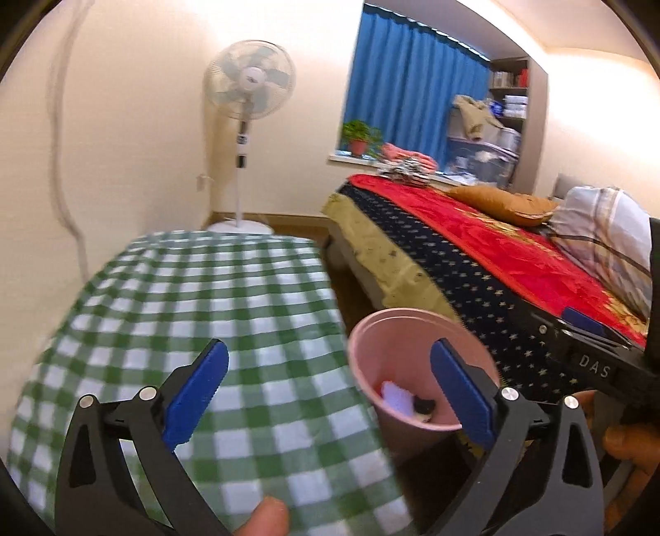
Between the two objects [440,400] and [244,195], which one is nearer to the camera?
[440,400]

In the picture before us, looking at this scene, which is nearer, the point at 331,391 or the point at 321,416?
the point at 321,416

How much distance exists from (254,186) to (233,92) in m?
0.648

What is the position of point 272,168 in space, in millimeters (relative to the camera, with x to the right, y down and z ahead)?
(-359, -633, 1472)

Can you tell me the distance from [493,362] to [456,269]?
195 millimetres

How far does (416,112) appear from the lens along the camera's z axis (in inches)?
79.90

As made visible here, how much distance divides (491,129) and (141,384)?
9.604ft

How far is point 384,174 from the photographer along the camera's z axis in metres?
1.031

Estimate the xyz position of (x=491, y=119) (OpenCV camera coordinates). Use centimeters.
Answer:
(165.0, -152.9, 186.2)

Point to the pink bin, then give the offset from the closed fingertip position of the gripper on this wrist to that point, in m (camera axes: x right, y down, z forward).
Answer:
(413, 330), offset (0.159, 0.081, 0.326)

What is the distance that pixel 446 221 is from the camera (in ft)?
1.855

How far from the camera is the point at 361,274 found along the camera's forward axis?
0.904m

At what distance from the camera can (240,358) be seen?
0.959ft

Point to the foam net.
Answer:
(396, 398)

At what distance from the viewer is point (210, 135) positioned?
120.6cm

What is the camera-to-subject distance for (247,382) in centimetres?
26.2

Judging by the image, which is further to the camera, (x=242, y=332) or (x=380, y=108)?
(x=380, y=108)

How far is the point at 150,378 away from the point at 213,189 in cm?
146.5

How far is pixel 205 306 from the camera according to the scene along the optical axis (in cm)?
36.4
